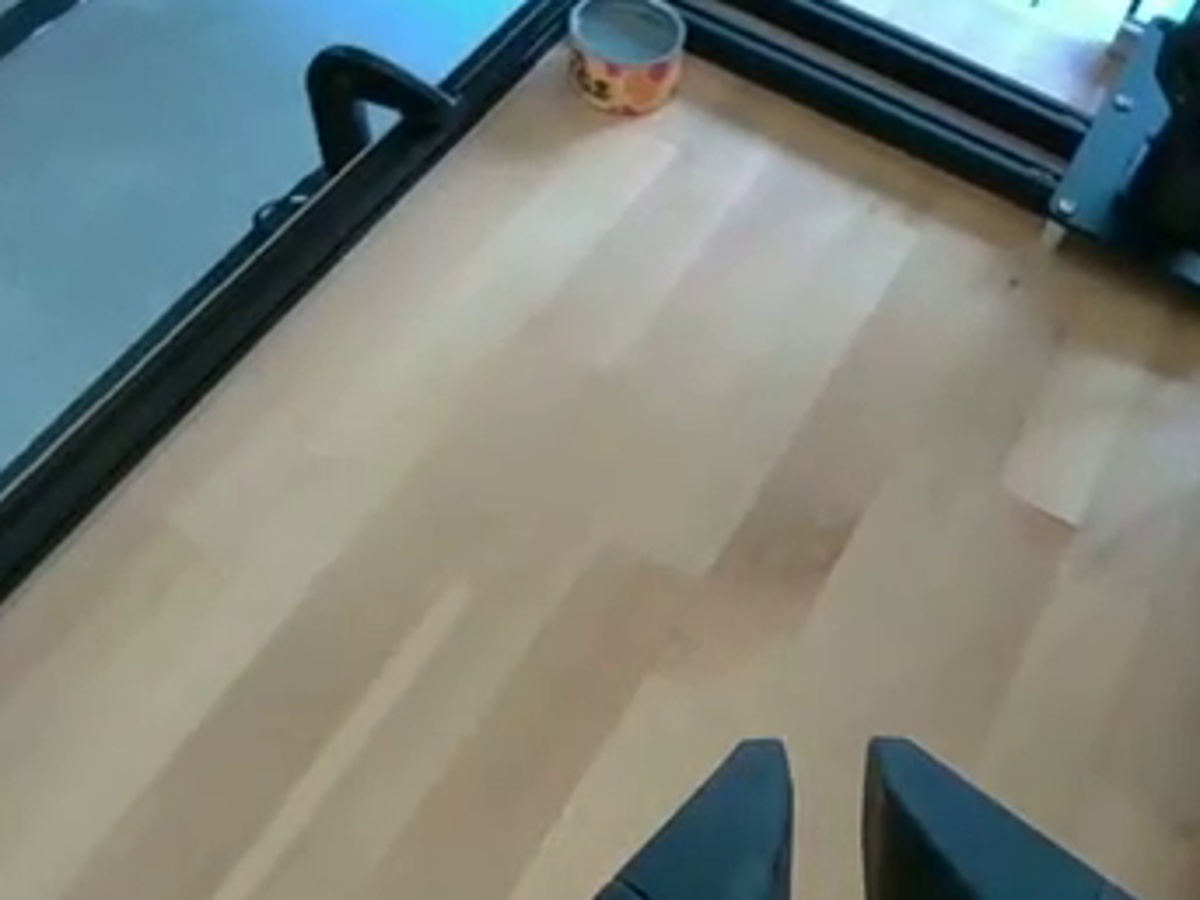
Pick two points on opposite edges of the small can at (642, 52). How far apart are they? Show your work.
Physical size ~ 6.0 cm
Edge pixels: (572, 52), (680, 52)
Apparent size = 680 - 572 = 108 px
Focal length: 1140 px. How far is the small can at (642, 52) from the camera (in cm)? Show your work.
Depth = focal length * physical size / apparent size = 1140 * 6.0 / 108 = 63.3 cm
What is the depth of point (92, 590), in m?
0.468
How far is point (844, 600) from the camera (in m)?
0.512
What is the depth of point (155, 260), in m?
1.617
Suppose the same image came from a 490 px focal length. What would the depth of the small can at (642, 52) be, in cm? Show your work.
Depth = focal length * physical size / apparent size = 490 * 6.0 / 108 = 27.2 cm
